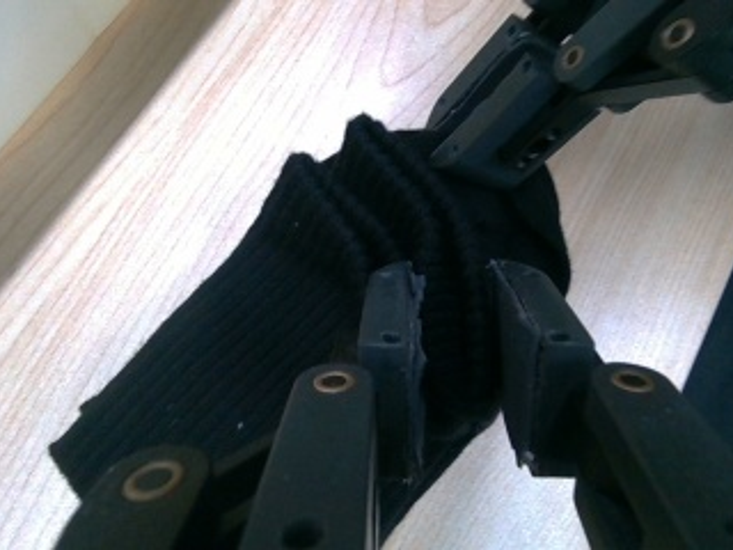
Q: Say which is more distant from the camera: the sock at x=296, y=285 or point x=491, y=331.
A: The sock at x=296, y=285.
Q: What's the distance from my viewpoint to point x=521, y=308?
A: 8.2 cm.
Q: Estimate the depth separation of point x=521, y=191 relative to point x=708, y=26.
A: 4.7 cm.
